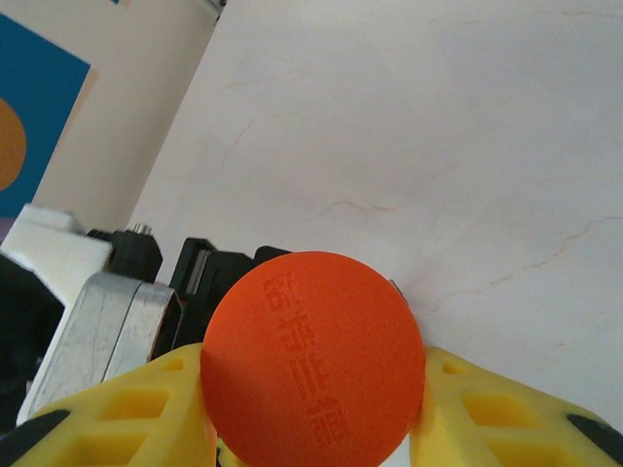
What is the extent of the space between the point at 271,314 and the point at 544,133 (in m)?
0.34

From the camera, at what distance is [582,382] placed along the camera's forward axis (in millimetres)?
268

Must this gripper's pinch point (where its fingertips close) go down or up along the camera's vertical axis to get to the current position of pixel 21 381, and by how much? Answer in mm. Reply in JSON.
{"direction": "down", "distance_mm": 31}

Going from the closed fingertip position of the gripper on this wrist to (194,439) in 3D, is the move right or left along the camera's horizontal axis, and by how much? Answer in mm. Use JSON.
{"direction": "left", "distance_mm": 19}

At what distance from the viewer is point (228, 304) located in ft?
0.26

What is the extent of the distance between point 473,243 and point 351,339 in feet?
0.96

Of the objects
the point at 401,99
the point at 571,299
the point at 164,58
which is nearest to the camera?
the point at 571,299

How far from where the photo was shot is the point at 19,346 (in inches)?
6.35

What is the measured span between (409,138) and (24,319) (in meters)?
0.35

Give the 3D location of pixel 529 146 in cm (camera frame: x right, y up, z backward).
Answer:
(19.1, 7.6, -33.0)

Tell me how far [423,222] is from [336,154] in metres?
0.14

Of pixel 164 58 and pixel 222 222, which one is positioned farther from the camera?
pixel 164 58

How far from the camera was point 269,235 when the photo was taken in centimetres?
47.7

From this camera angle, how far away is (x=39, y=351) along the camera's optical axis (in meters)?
0.17

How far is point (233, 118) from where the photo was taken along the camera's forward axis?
1.902ft

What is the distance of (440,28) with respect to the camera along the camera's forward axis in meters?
0.41

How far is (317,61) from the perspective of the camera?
0.51m

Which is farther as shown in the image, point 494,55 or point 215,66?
point 215,66

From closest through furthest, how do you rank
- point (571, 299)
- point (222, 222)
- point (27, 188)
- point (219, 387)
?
point (219, 387) < point (571, 299) < point (222, 222) < point (27, 188)

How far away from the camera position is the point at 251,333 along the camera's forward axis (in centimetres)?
7.7

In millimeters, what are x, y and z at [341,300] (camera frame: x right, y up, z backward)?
(6, -14, -78)

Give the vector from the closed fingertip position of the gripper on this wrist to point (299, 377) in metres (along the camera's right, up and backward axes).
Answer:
(-0.003, 0.005, 0.020)

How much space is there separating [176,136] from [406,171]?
0.44m

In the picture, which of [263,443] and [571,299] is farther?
[571,299]

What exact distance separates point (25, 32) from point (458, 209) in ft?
2.12

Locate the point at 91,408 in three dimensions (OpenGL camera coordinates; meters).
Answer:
(-0.037, -0.030, -0.064)

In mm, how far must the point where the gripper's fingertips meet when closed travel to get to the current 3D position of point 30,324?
140
